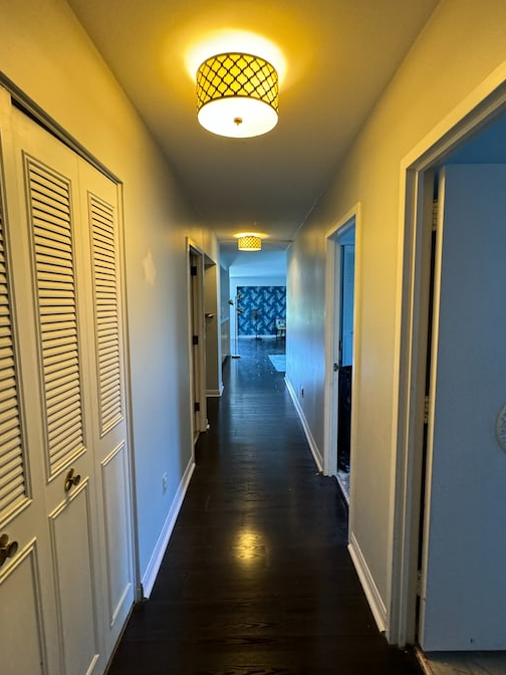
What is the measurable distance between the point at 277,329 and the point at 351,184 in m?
11.0

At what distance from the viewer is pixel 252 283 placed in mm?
13311

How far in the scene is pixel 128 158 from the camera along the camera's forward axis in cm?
164

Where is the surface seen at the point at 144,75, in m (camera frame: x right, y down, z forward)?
(-0.44, -1.06, 1.42)

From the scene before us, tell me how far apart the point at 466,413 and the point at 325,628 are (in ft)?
3.97

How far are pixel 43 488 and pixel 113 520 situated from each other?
0.60 meters

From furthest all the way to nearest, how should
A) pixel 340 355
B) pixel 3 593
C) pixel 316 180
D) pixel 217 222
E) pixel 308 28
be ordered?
pixel 217 222
pixel 340 355
pixel 316 180
pixel 308 28
pixel 3 593

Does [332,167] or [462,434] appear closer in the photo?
[462,434]

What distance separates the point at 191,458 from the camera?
10.4ft

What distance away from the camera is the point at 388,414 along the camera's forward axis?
5.04 ft

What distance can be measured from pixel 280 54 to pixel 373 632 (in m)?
2.47

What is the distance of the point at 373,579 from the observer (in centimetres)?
176

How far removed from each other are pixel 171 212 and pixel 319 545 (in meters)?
2.41

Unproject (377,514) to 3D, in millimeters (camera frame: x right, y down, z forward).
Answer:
(611, 860, 1696)

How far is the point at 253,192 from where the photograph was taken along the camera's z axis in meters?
2.99

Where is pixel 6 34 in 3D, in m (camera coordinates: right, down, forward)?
(-0.59, -0.73, 0.86)

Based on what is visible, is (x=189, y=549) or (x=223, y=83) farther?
(x=189, y=549)

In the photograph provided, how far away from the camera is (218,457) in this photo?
345cm

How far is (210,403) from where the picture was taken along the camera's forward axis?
527 cm

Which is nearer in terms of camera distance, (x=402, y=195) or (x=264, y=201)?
(x=402, y=195)

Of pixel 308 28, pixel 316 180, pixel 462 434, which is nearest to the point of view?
pixel 308 28

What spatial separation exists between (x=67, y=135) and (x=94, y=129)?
0.68 ft

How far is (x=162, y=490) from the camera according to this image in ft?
7.26
